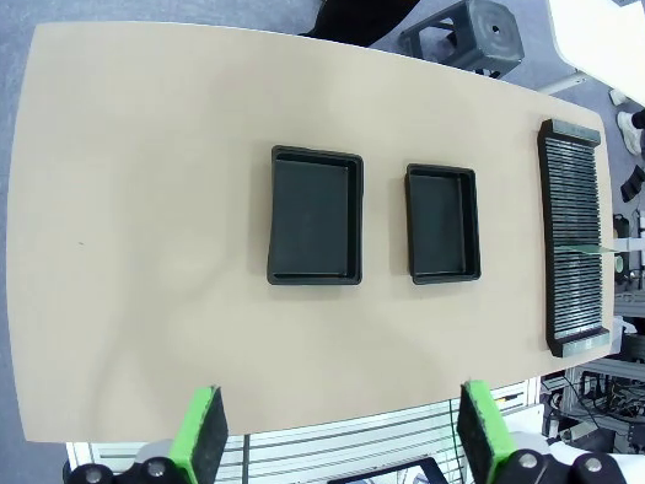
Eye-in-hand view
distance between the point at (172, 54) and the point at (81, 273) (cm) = 32.9
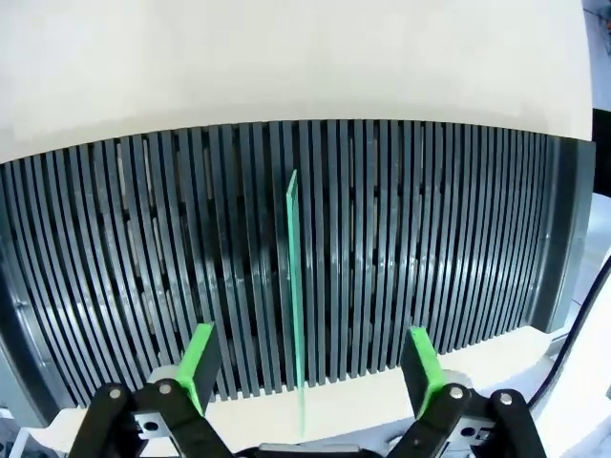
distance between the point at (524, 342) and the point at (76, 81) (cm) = 47.0
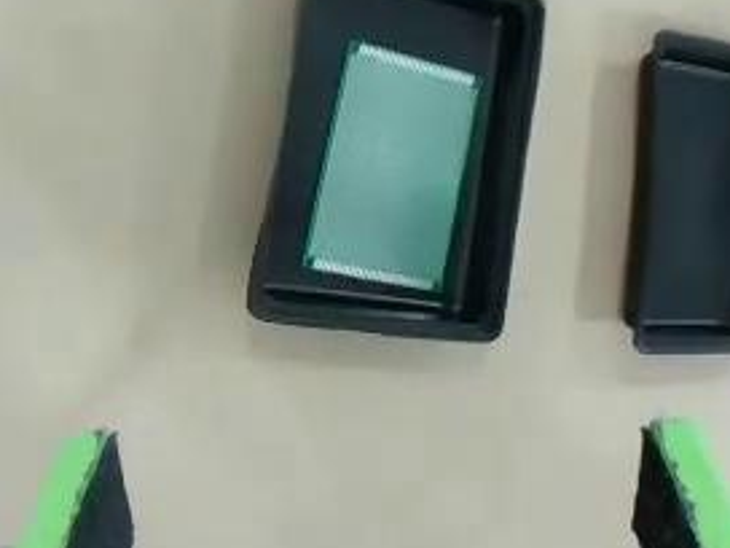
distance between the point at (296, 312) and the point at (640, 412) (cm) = 24.6
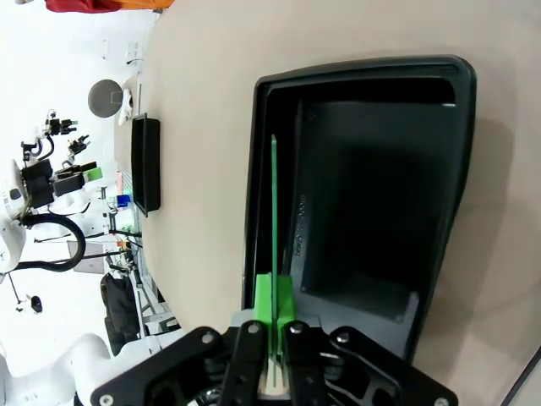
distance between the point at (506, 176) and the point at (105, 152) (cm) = 317.9
